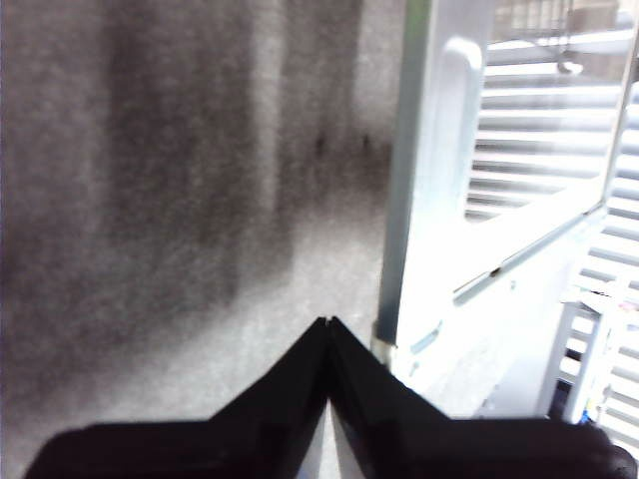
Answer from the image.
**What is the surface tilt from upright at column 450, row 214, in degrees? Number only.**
86

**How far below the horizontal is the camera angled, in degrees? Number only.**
36

